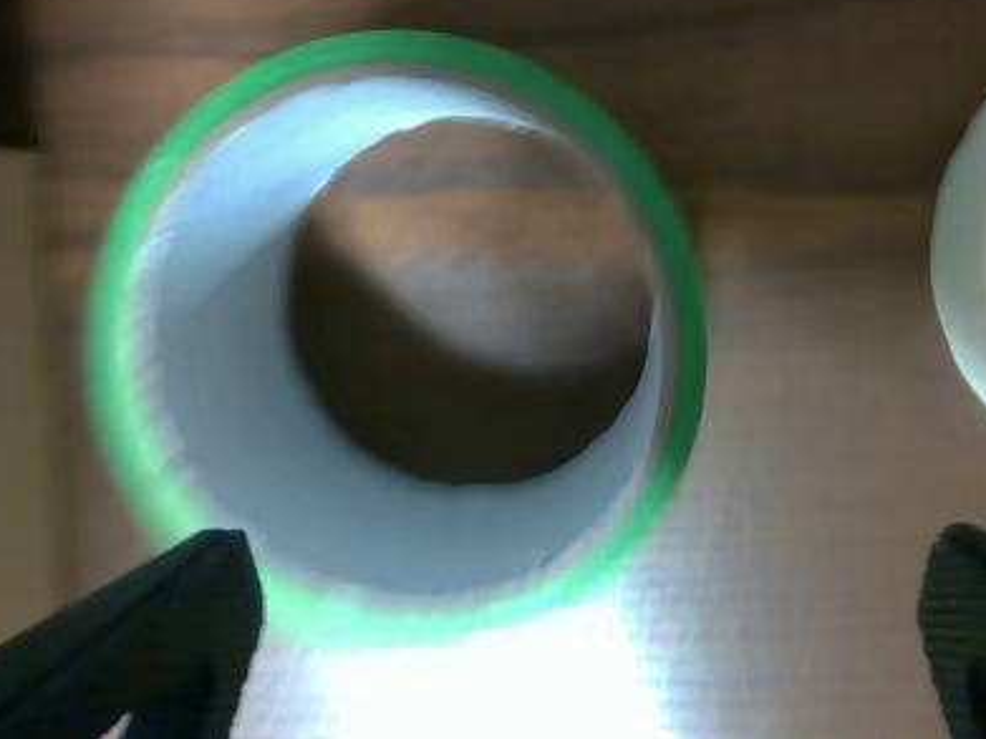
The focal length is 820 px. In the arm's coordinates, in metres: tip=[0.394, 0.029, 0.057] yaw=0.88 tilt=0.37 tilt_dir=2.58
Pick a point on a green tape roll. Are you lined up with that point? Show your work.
Green tape roll: at (404, 561)
Going straight down, the gripper lands at: (592, 526)
Gap right in the picture ≈ -0.032 m
Gap up in the picture ≈ -0.012 m
Picture right, in the arm's axes = (cos(yaw), sin(yaw)) = (cos(0.88), sin(0.88)) = (0.637, 0.771)
Picture up, in the arm's axes = (-sin(yaw), cos(yaw)) = (-0.771, 0.637)
Move = gap right × picture right + gap up × picture up = -0.032 × (0.637, 0.771) + (-0.012) × (-0.771, 0.637) = (-0.011, -0.032) m
Target = tip + move = (0.394, 0.029) + (-0.011, -0.032) = (0.383, -0.003) m
Distance to move = √((-0.011)² + (-0.032)²) = 0.034 m
Lined up (within 0.02 m)? 0.034 ≥ 0.02, so no
